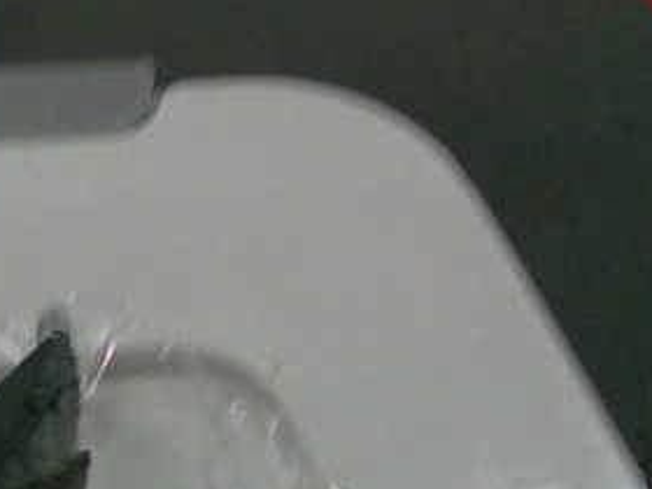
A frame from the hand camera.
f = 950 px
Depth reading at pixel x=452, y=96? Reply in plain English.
The estimated depth of pixel x=452, y=96 from the camera is 66.3 cm.
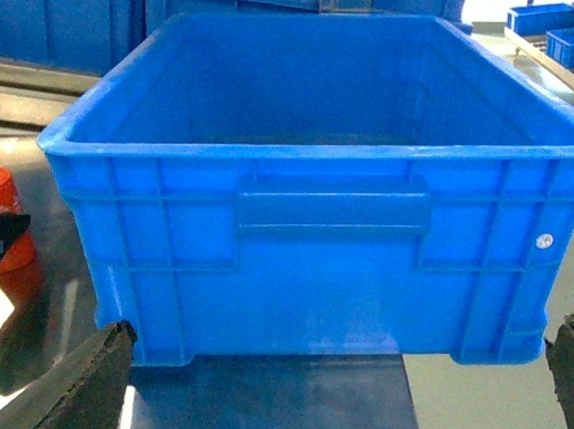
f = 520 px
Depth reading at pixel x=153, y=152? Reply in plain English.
The estimated depth of pixel x=153, y=152 from the camera is 27.8 cm.
